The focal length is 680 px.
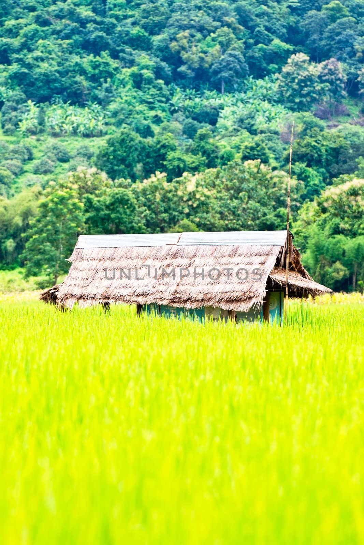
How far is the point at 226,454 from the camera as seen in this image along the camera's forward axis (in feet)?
8.43

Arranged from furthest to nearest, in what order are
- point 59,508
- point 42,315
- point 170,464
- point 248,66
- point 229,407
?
1. point 248,66
2. point 42,315
3. point 229,407
4. point 170,464
5. point 59,508

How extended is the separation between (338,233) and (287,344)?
68.8 ft

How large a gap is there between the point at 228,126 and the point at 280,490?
2155 inches

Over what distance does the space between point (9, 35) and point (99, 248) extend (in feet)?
197

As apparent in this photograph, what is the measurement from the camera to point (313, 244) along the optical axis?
26641 mm

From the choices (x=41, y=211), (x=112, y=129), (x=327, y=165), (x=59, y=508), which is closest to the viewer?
(x=59, y=508)

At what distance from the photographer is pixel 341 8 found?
7306 centimetres

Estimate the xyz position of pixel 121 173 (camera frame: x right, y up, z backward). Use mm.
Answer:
(-3777, 6198, -42438)

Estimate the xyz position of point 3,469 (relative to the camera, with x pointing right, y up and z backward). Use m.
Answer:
(-0.63, -0.69, -2.38)

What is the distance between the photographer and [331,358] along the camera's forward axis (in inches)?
214

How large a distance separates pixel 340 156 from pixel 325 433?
42440 mm

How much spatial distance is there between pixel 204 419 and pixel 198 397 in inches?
26.9

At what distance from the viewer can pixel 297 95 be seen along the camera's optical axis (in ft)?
198

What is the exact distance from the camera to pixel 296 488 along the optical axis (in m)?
2.19

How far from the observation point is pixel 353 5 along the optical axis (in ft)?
245

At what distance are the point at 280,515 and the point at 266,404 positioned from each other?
62.3 inches

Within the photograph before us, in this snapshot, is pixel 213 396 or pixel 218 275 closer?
pixel 213 396

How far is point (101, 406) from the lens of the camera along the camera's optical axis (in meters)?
3.52

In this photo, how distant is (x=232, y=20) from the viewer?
7219 cm

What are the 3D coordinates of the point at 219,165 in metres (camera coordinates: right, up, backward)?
(2.35, 6.63, -42.06)

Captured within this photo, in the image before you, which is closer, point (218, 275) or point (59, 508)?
point (59, 508)

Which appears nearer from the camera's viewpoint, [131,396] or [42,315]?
[131,396]
